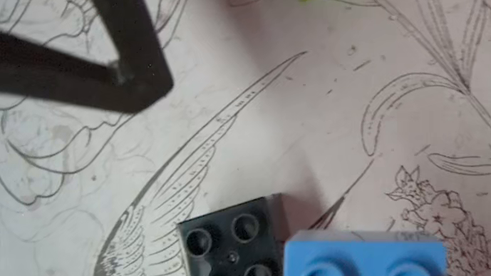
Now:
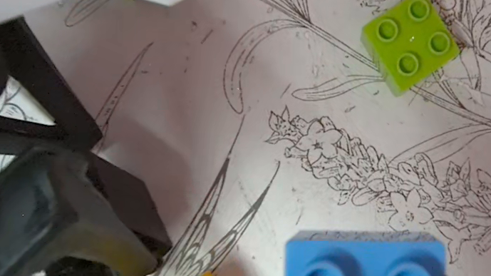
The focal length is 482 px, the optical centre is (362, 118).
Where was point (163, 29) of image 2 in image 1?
[321, 42]
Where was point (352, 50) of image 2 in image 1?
out of view
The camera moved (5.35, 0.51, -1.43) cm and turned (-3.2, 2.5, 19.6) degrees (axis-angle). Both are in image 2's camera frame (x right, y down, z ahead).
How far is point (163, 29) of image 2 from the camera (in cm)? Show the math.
In image 1: (321, 42)
Lens distortion: small, but non-square pixels can throw off triangulation
Estimated depth ≈ 22.3 cm
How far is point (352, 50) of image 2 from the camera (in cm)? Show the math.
In image 1: out of view, so can't triangulate
Estimated depth ≈ 22.6 cm
